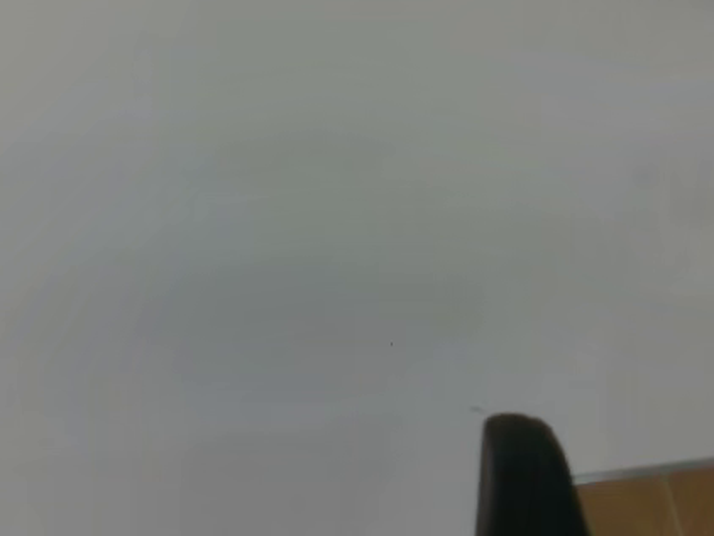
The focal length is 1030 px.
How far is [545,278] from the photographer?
0.49 m

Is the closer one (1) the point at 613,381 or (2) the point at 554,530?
(2) the point at 554,530

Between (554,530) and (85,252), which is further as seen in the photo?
(85,252)

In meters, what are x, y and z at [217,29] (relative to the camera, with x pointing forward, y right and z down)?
(0.556, -0.075, -0.129)

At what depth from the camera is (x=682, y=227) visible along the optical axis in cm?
50.6

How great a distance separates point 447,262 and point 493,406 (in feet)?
0.24

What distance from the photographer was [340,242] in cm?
50.3

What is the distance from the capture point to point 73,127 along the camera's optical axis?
0.53 metres

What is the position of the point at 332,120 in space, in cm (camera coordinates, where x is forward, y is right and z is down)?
(53.2, -1.3, -7.6)

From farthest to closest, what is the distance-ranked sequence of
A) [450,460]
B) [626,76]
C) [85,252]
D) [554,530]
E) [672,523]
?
[672,523] → [626,76] → [85,252] → [450,460] → [554,530]

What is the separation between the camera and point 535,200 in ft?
1.68

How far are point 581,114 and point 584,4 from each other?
71mm

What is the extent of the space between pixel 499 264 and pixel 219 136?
157mm

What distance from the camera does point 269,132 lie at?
1.737 feet

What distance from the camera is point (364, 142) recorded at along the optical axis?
527 millimetres

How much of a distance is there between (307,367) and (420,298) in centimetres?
6.3

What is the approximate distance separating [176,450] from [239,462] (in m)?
0.03

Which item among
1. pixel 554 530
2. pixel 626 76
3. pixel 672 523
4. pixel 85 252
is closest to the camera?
pixel 554 530

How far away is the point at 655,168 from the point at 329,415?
0.21 metres

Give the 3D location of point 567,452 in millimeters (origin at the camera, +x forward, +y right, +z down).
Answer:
(460, 92, 81)

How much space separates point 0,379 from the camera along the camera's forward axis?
1.558ft

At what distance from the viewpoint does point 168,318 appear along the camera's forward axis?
1.598 ft

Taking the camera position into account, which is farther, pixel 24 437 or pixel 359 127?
pixel 359 127
